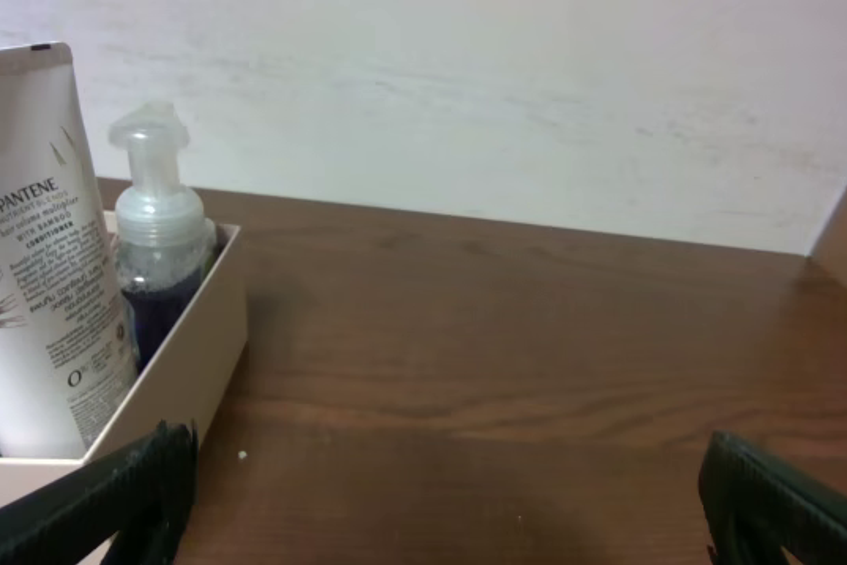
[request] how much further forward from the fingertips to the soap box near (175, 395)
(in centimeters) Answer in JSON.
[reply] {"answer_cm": 12.7}
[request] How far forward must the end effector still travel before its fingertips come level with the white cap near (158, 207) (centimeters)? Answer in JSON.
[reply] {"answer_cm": 17.4}
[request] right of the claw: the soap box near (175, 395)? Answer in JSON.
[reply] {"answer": false}
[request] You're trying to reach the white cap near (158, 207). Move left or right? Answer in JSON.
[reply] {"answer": "left"}
